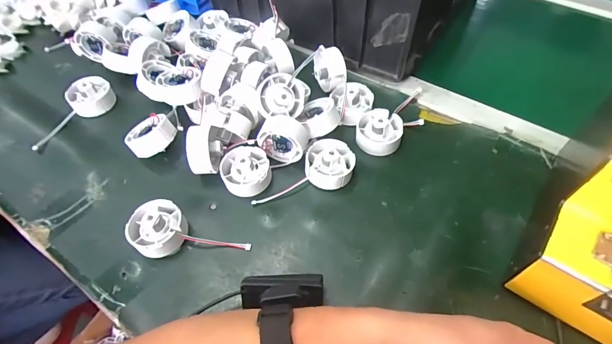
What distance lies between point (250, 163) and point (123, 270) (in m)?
0.168

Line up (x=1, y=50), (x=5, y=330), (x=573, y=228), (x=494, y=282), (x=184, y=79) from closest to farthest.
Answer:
1. (x=573, y=228)
2. (x=494, y=282)
3. (x=184, y=79)
4. (x=1, y=50)
5. (x=5, y=330)

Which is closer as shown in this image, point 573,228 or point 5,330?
point 573,228

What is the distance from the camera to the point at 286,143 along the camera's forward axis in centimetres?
41.0

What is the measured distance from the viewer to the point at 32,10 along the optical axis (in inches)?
23.96

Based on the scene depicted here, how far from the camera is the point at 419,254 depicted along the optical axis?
0.357 metres

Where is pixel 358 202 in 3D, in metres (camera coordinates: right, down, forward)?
(0.057, 0.034, 0.401)

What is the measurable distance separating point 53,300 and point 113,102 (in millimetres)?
463

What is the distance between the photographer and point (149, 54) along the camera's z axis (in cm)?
49.9

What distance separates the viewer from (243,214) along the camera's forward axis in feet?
1.299

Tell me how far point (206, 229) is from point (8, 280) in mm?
465

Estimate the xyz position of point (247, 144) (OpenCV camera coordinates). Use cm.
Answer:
(-6.8, -3.2, 41.9)

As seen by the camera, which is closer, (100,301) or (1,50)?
(100,301)

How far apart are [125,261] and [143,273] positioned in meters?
0.033

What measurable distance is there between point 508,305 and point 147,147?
1.345 ft

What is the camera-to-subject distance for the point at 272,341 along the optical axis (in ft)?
0.827

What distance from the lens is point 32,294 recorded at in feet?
2.209

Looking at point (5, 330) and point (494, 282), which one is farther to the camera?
point (5, 330)

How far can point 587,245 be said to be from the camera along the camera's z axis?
275 mm

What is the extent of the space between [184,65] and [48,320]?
2.299ft

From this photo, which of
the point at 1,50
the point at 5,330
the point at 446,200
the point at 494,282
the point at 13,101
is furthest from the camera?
the point at 5,330

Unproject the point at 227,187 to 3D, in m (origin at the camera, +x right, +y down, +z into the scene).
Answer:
(-0.089, 0.018, 0.409)

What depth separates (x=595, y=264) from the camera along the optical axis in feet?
0.880
